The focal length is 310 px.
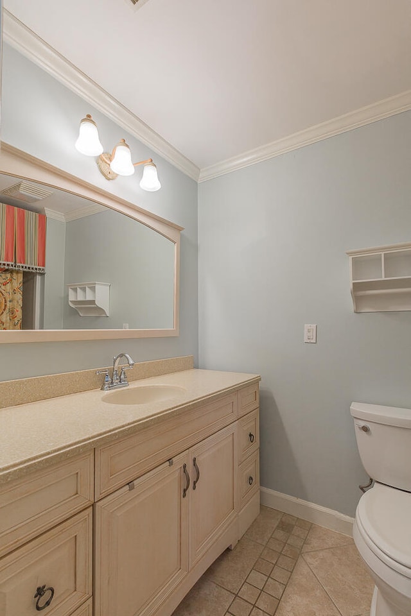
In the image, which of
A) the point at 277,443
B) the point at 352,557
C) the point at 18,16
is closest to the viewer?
the point at 18,16

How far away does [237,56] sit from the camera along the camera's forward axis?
1428 millimetres

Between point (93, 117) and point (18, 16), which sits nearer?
point (18, 16)

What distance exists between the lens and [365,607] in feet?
4.17

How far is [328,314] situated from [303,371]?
39 cm

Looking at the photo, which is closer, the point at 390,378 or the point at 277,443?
the point at 390,378

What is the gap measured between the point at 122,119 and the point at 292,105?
3.19 feet

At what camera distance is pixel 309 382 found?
1900 mm

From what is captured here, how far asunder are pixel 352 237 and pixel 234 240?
31.1 inches

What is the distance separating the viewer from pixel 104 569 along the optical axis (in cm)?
92

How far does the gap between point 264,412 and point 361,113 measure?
1910 mm

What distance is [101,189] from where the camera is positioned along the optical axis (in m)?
1.61

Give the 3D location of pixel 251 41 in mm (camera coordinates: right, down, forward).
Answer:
(203, -1177, 1355)

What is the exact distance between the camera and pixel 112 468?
966 mm

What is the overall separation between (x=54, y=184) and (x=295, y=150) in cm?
149

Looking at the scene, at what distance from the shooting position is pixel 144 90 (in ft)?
5.33

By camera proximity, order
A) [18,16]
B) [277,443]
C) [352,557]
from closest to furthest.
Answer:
[18,16] → [352,557] → [277,443]

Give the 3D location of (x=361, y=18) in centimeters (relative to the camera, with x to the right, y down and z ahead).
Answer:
(64, -119, 126)

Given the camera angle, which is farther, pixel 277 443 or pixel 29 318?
pixel 277 443

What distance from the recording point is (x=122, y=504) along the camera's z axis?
993 mm

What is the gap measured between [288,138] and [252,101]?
0.42m

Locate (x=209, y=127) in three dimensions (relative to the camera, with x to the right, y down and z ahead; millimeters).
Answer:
(22, -1126, 1914)

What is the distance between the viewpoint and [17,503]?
73cm
